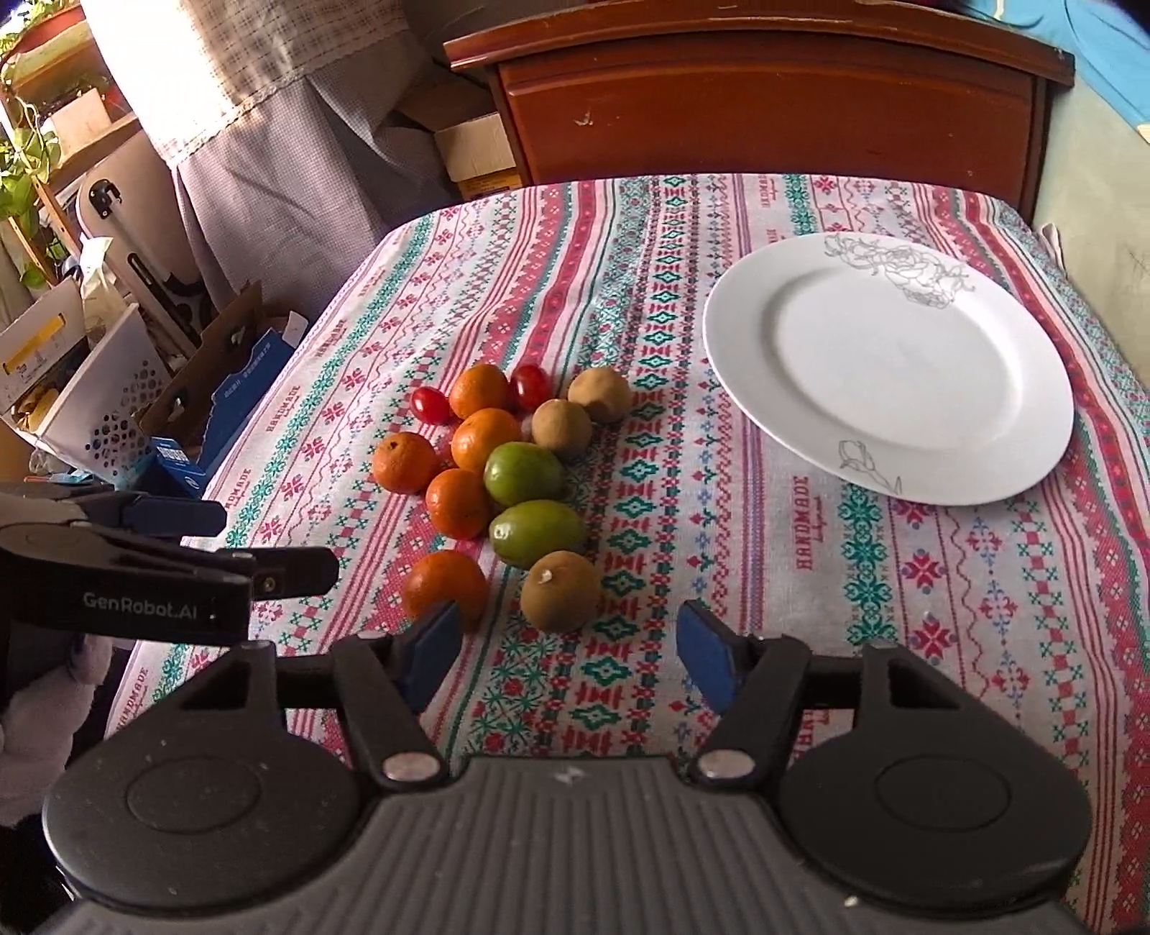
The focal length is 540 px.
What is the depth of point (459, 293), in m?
0.364
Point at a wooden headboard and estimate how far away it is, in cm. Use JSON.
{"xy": [884, 89], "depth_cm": 25.9}
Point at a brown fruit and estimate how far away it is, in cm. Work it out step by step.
Location: (560, 426)
Edges: (535, 410), (589, 443)
Size in pixels = √((589 − 535)² + (443 − 410)²) = 63 px
True size ≈ 2.8 cm
Distance from the camera = focal length × true size ÷ size in pixels = 540 × 2.8 ÷ 63 = 24.0 cm
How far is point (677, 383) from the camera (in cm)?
25.8
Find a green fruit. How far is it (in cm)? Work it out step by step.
Location: (529, 531)
Edges: (493, 547), (578, 516)
Size in pixels = √((578 − 493)² + (547 − 516)²) = 90 px
True size ≈ 3.5 cm
Distance from the camera = focal length × true size ÷ size in pixels = 540 × 3.5 ÷ 90 = 21.0 cm
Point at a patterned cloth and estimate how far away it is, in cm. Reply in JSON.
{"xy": [548, 248], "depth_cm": 37.0}
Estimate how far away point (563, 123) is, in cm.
36.9
